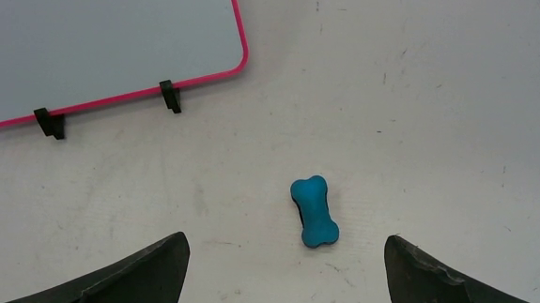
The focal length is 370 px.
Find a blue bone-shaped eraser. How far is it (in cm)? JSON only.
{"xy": [310, 192], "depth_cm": 38.4}
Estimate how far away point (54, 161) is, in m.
0.437
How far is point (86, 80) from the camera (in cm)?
41.5
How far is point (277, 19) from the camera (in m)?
0.467
